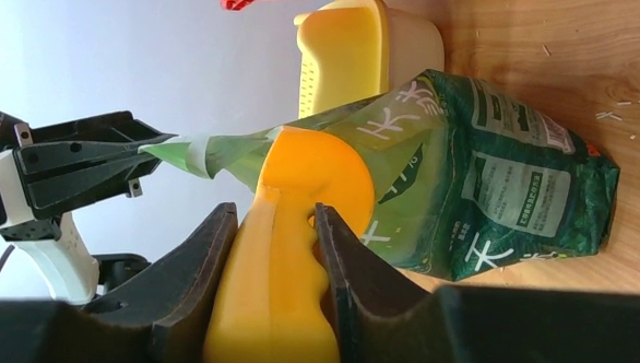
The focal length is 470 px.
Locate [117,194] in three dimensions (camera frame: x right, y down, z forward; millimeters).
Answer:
(-182, 12, 406)

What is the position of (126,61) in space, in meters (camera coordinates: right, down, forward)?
(-0.398, -0.245, 0.914)

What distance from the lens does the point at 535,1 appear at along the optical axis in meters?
0.391

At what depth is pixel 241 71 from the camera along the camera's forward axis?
3.212ft

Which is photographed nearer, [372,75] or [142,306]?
[142,306]

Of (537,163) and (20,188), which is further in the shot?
(20,188)

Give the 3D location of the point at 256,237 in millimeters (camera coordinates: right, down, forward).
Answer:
(-16, 14, 114)

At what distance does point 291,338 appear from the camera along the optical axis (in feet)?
0.253

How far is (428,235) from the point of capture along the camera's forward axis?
33.2 centimetres

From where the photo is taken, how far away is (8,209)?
1.165ft

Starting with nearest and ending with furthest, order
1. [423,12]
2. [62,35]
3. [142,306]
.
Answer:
[142,306]
[423,12]
[62,35]

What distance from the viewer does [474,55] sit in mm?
475

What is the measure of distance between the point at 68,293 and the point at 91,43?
0.523 m

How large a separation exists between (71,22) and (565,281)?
3.023 feet

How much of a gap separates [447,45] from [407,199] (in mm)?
282

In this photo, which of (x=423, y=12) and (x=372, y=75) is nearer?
(x=372, y=75)

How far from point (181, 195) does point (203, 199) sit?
5.0 centimetres

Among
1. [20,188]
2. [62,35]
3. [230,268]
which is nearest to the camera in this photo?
[230,268]

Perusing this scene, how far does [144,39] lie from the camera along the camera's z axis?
2.988 feet

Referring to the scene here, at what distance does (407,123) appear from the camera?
0.953 feet

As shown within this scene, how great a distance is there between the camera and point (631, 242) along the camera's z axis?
317 mm

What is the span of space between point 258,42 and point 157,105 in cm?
25.1

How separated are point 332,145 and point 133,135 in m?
0.271
